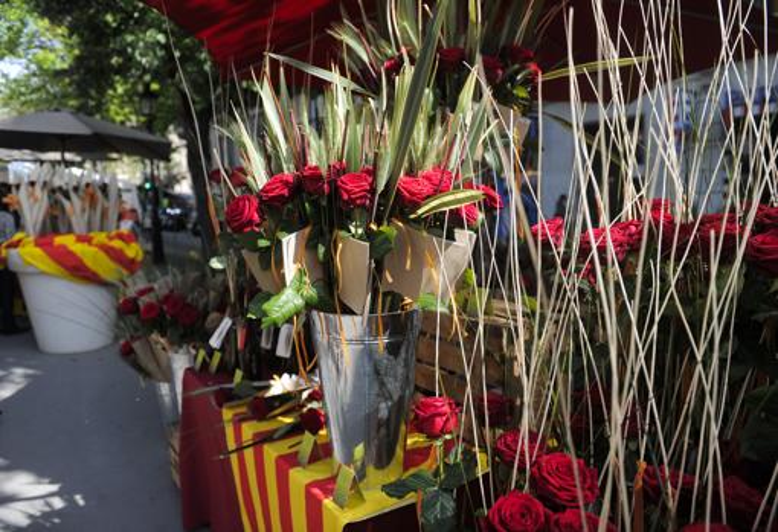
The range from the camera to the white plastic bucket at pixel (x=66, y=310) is 172.3 in.
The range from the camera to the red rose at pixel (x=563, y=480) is 41.7 in.
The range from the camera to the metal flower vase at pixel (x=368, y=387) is 53.7 in.
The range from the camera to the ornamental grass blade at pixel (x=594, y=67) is 67.3 in.
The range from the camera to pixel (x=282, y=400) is 67.5 in.
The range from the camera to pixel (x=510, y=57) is 68.4 in.
